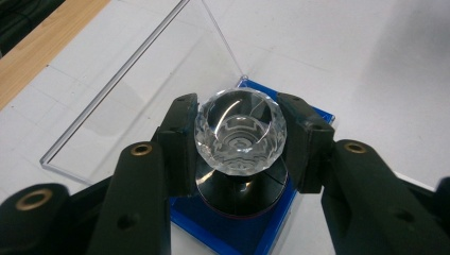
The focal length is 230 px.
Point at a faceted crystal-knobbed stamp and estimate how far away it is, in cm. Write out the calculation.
Location: (241, 134)
Edge pixels: (195, 132), (286, 132)
Apparent size = 286 - 195 = 91 px
True size: about 3.6 cm
Distance = focal length * true size / apparent size = 230 * 3.6 / 91 = 9.1 cm
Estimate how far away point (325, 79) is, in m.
0.217
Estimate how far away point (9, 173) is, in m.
0.214
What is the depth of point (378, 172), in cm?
6.5
